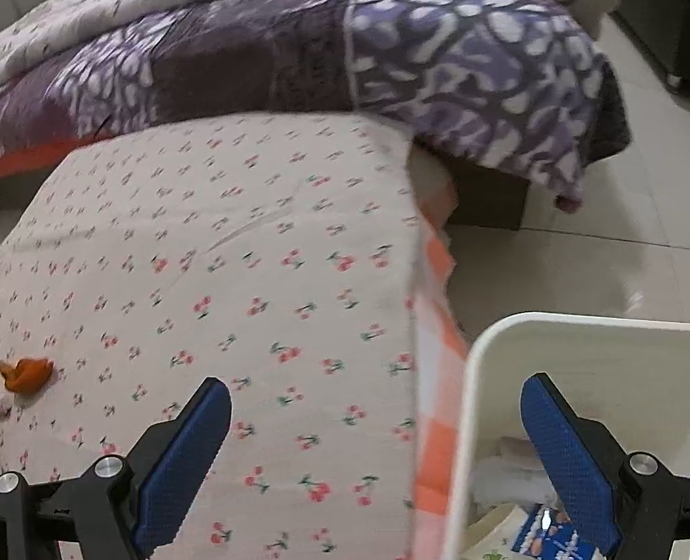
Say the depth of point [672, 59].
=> 69.2 cm
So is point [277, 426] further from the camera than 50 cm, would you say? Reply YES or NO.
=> NO
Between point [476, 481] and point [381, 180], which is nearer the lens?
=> Point [381, 180]
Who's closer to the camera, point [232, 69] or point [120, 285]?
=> Point [120, 285]
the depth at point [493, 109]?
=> 36.1 cm
